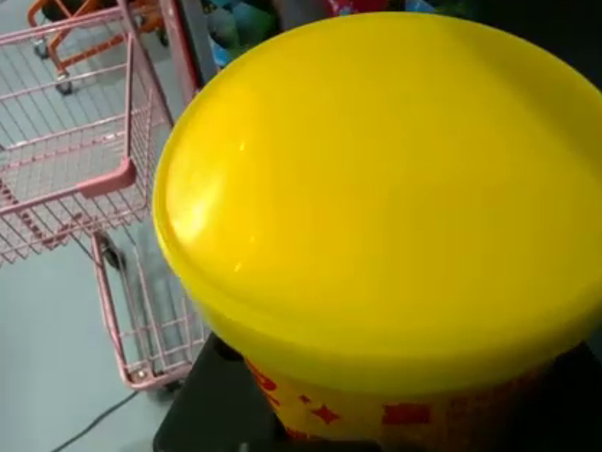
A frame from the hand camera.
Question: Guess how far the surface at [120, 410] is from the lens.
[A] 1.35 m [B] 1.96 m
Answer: A

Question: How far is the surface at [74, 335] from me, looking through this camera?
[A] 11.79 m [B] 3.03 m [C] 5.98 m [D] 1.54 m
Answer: D

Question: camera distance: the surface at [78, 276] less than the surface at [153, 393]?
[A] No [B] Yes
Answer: A

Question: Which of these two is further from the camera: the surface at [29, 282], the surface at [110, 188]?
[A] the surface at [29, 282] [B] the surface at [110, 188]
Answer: A

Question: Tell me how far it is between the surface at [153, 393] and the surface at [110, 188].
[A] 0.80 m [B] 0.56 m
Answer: A

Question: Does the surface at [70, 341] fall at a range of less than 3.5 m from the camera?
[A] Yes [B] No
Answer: A

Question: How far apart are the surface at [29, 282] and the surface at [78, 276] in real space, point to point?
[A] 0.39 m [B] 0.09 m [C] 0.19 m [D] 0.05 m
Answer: C

